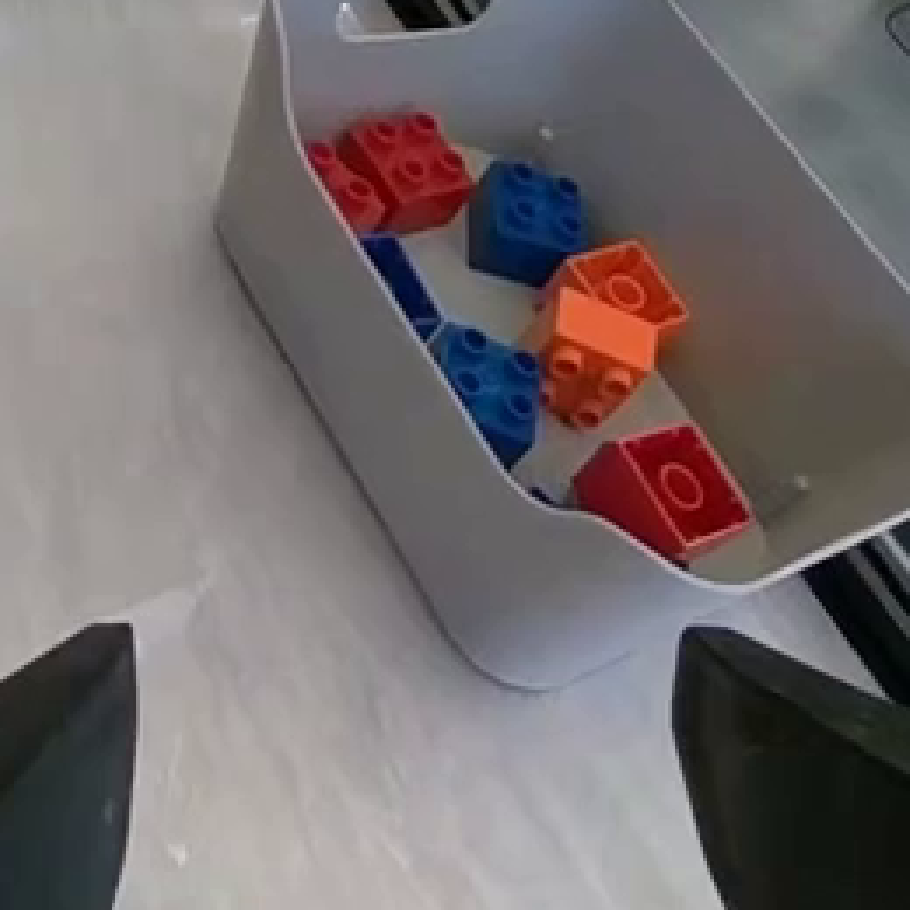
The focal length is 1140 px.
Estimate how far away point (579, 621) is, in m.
0.258
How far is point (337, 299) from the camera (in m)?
0.292
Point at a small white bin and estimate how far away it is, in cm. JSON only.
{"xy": [834, 397], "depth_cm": 32.7}
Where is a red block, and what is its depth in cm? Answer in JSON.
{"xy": [656, 484], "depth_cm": 28.5}
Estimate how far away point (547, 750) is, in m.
0.292
